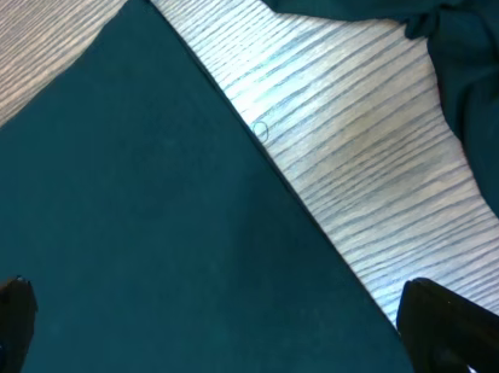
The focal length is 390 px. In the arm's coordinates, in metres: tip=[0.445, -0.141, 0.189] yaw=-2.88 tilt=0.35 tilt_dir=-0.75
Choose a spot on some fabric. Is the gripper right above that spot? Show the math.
Fabric: at (121, 199)
Spot straight below the gripper: (268, 168)
Offset right in the picture ≈ -0.114 m
Offset up in the picture ≈ -0.030 m
Picture right, in the arm's axes = (cos(yaw), sin(yaw)) = (cos(-2.88), sin(-2.88)) = (-0.966, -0.259)
Picture up, in the arm's axes = (-sin(yaw), cos(yaw)) = (0.259, -0.966)
Move = offset right × picture right + offset up × picture up = -0.114 × (-0.966, -0.259) + (-0.030) × (0.259, -0.966) = (0.102, 0.059) m
Goal = tip + move = (0.445, -0.141) + (0.102, 0.059) = (0.547, -0.082) m
Distance to move = √(0.102² + 0.059²) = 0.118 m
Lined up (within 0.02 m)? 0.118 ≥ 0.02, so no
